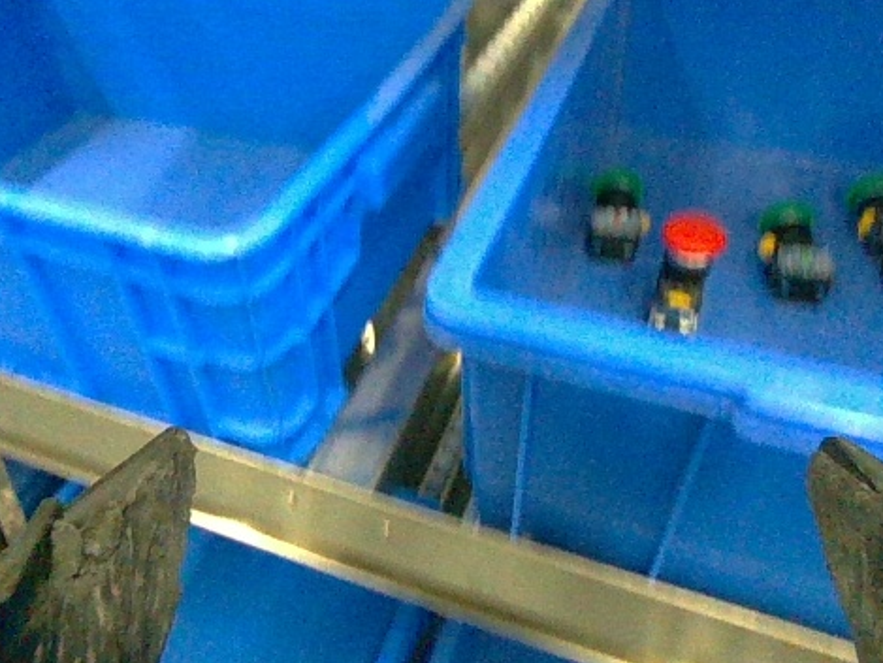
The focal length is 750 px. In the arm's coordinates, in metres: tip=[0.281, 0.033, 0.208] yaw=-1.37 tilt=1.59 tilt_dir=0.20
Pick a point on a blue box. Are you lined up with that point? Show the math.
Blue box: pixel (659, 466)
Going straight down, the gripper lands: below the picture
Error right in the picture ≈ 0.092 m
Error up in the picture ≈ 0.148 m
Picture right, in the arm's axes = (cos(yaw), sin(yaw)) = (cos(-1.37), sin(-1.37)) = (0.199, -0.980)
Picture up, in the arm's axes = (-sin(yaw), cos(yaw)) = (0.980, 0.199)
Move = error right * picture right + error up * picture up = 0.092 * (0.199, -0.980) + 0.148 * (0.980, 0.199) = (0.163, -0.061) m
New position = tip + move = (0.281, 0.033) + (0.163, -0.061) = (0.444, -0.028) m
Length of the move = sqrt(0.163^2 + (-0.061)^2) = 0.174 m
Lined up (within 0.02 m)? 0.174 >= 0.02, so no
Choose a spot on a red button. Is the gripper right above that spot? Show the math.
Red button: pixel (693, 232)
Going straight down, the gripper lands: below the picture
Error right in the picture ≈ 0.175 m
Error up in the picture ≈ 0.367 m
Picture right, in the arm's axes = (cos(yaw), sin(yaw)) = (cos(-1.37), sin(-1.37)) = (0.199, -0.980)
Picture up, in the arm's axes = (-sin(yaw), cos(yaw)) = (0.980, 0.199)
Move = error right * picture right + error up * picture up = 0.175 * (0.199, -0.980) + 0.367 * (0.980, 0.199) = (0.394, -0.098) m
New position = tip + move = (0.281, 0.033) + (0.394, -0.098) = (0.675, -0.065) m
Length of the move = sqrt(0.394^2 + (-0.098)^2) = 0.406 m
Lined up (within 0.02 m)? 0.406 >= 0.02, so no
